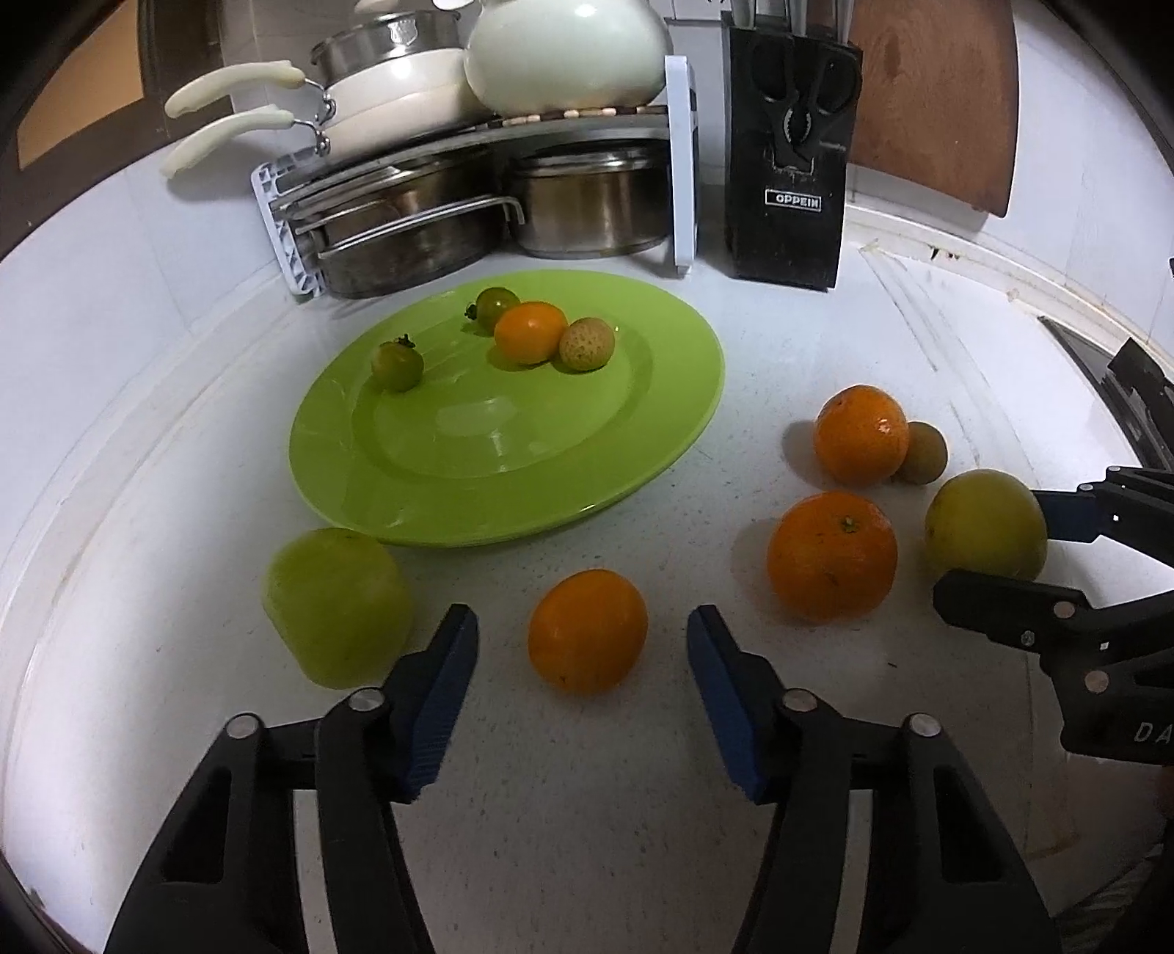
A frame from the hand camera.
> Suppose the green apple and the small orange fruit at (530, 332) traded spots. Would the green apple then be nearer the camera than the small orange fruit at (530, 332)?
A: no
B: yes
A
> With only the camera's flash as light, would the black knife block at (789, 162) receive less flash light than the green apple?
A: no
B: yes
B
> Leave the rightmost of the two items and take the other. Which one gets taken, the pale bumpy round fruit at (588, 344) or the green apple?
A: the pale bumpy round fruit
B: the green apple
B
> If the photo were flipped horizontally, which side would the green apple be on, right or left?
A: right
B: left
A
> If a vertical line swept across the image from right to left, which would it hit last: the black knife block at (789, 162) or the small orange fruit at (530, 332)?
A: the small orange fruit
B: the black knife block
A
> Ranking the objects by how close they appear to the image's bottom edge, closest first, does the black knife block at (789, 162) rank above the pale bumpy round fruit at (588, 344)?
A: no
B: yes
A
